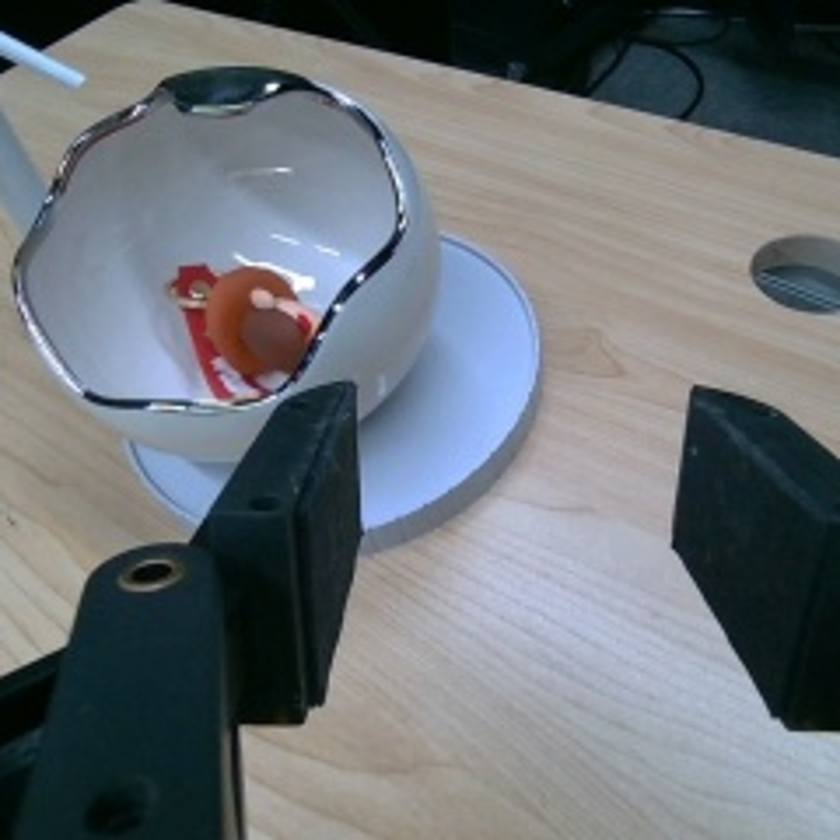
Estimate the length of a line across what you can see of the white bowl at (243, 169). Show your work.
True size: about 12.9 cm
Edge pixels: (29, 328), (423, 193)
Size in pixels = sqrt((423 - 29)^2 + (328 - 193)^2) = 416 px
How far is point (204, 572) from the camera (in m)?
0.069
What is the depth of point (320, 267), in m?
0.289
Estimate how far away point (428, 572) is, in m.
0.256
